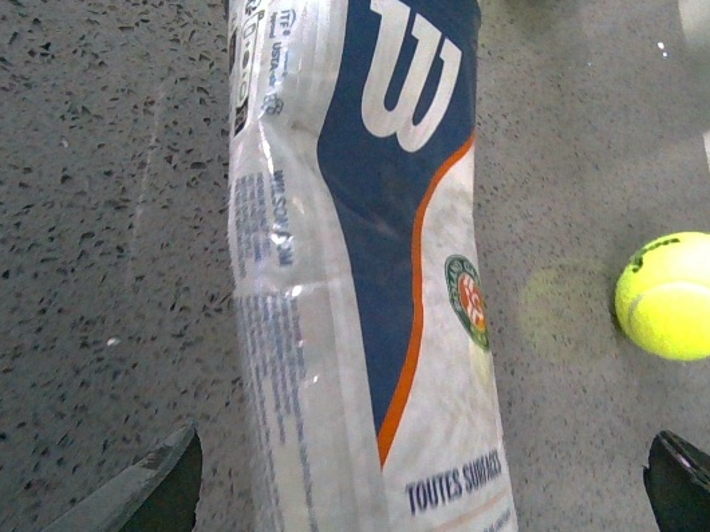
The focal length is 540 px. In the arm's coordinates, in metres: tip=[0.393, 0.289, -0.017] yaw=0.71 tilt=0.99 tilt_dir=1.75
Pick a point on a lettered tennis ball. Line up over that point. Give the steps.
Lettered tennis ball: pixel (689, 290)
Where the gripper would land: (386, 445)
Offset right in the image ≈ 0.199 m
Offset up in the image ≈ 0.082 m
Image right, in the arm's axes = (cos(yaw), sin(yaw)) = (cos(0.71), sin(0.71)) = (0.758, 0.652)
Image up, in the arm's axes = (-sin(yaw), cos(yaw)) = (-0.652, 0.758)
Move = offset right × image right + offset up × image up = 0.199 × (0.758, 0.652) + 0.082 × (-0.652, 0.758) = (0.097, 0.192) m
Goal = tip + move = (0.393, 0.289) + (0.097, 0.192) = (0.490, 0.481) m
Length of the move = √(0.097² + 0.192²) = 0.215 m
Lined up already (within 0.02 m)? 0.215 ≥ 0.02, so no
